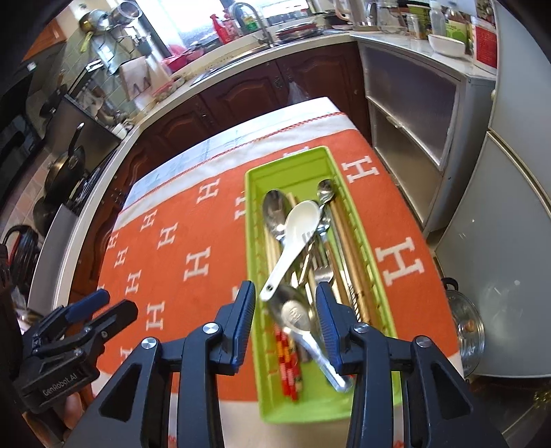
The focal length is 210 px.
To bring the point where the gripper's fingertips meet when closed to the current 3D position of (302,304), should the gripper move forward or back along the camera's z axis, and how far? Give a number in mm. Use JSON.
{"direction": "forward", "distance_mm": 73}

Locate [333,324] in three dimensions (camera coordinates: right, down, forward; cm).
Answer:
(1.9, 3.5, 7.8)

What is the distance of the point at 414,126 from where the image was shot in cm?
54.6

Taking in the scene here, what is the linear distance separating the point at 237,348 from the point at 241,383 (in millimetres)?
169

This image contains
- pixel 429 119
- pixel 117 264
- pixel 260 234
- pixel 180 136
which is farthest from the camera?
pixel 180 136

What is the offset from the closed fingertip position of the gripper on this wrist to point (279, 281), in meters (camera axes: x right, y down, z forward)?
(-0.006, 0.008, 0.075)

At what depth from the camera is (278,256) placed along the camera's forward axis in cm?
24.6

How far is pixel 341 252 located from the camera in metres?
0.224

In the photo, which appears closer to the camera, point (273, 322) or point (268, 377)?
point (268, 377)

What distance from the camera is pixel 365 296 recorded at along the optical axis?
19.0 cm

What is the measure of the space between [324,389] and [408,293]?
0.416ft

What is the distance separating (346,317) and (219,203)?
30.6 cm

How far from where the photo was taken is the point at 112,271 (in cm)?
36.9

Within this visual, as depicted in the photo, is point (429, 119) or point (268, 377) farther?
point (429, 119)

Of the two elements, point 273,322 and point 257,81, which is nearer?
point 273,322

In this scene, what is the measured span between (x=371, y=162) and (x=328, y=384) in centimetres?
29.1

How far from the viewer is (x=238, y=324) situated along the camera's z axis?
82mm

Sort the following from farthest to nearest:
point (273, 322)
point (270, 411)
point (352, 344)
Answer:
point (273, 322) → point (270, 411) → point (352, 344)

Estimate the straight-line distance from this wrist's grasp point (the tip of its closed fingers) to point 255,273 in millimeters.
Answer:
82

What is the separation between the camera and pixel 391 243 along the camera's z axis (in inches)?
8.52

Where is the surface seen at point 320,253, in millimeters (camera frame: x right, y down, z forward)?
(38, 19, 223)

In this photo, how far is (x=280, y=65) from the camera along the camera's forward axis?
2.257ft

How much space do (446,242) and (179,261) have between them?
812 mm

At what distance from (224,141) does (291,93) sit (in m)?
0.550

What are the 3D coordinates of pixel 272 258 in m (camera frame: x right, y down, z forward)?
(-0.014, 0.027, 0.247)

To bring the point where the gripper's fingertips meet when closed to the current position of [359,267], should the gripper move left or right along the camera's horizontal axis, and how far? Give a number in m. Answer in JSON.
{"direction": "right", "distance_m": 0.076}

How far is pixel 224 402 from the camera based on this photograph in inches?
7.01
